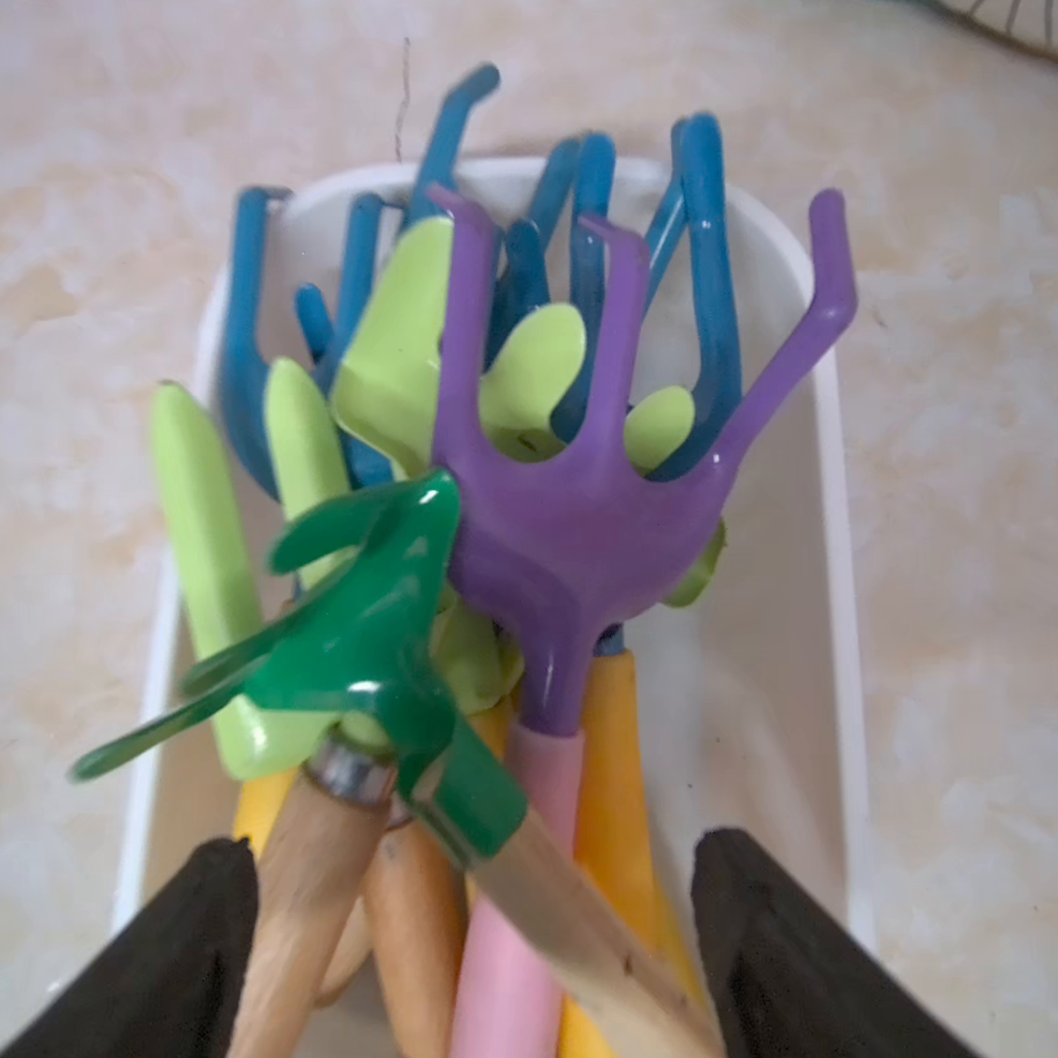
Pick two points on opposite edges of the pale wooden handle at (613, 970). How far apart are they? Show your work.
Physical size: about 1.6 cm
Opposite edges: (577, 1000), (643, 946)
Size in pixels = sqrt((643 - 577)^2 + (1000 - 946)^2) = 85 px
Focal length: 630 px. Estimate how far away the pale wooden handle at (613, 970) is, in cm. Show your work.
Depth = focal length * physical size / size in pixels = 630 * 1.6 / 85 = 11.9 cm
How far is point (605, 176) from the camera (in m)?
0.157
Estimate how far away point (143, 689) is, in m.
0.222
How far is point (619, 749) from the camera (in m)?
0.145
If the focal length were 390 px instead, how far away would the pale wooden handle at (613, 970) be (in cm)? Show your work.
Depth = focal length * physical size / size in pixels = 390 * 1.6 / 85 = 7.3 cm
